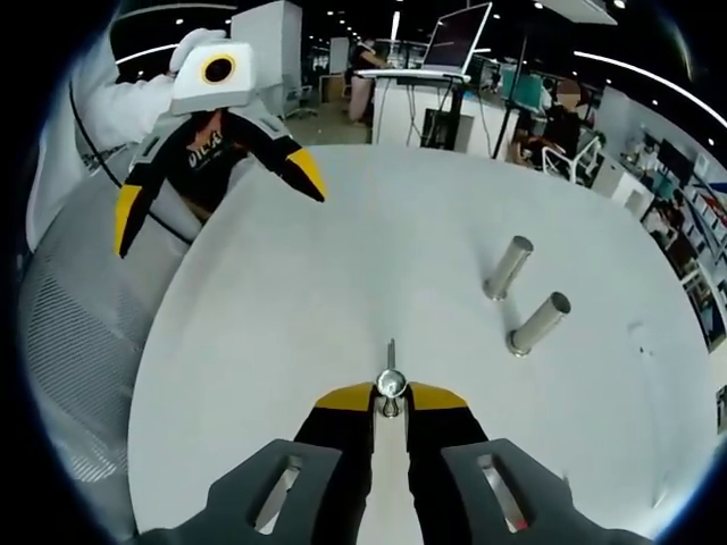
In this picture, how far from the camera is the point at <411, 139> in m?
About 1.706 m.
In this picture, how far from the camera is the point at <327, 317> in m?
About 0.189 m.
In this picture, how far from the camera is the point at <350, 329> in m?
About 0.184 m.
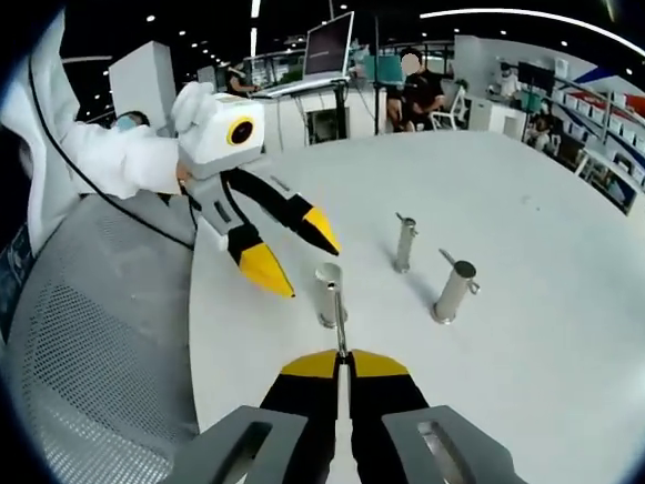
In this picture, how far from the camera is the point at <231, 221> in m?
About 0.182 m.
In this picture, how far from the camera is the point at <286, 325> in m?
About 0.209 m.
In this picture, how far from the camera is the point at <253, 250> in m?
About 0.175 m.
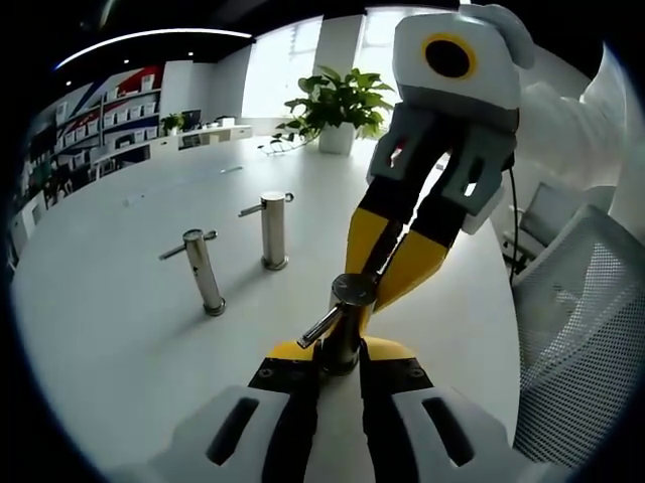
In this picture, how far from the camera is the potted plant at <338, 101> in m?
About 0.643 m.
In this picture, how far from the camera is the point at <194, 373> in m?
About 0.092 m.
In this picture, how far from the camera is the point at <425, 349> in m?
About 0.133 m.
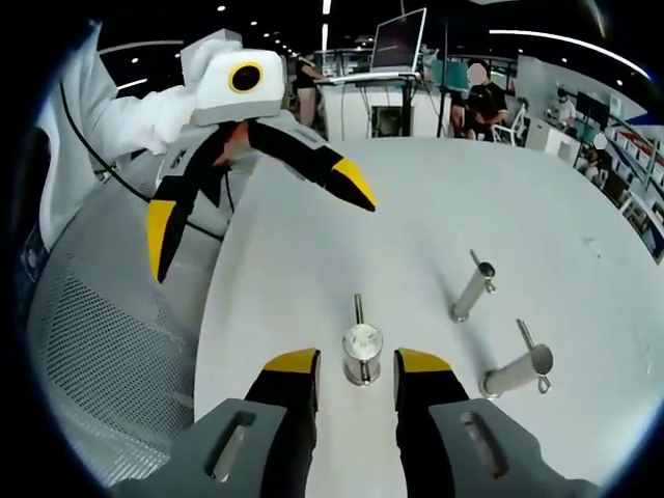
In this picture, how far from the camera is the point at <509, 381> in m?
About 0.093 m.
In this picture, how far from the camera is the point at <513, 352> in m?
About 0.136 m.
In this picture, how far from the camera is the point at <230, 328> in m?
About 0.174 m.
